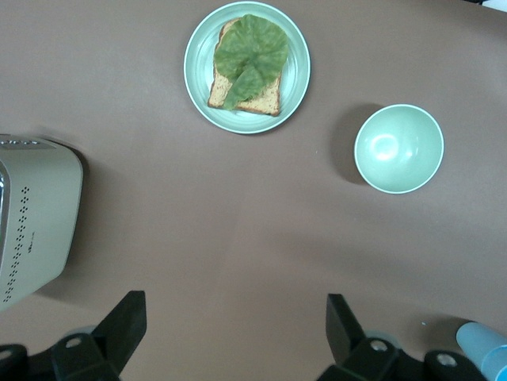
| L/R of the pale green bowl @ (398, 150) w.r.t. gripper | Right. |
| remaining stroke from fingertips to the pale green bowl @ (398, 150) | 13.9 in. |
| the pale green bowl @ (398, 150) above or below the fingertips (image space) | Above. |
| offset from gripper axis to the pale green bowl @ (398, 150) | Right: 9.7 in; up: 4.1 in. |
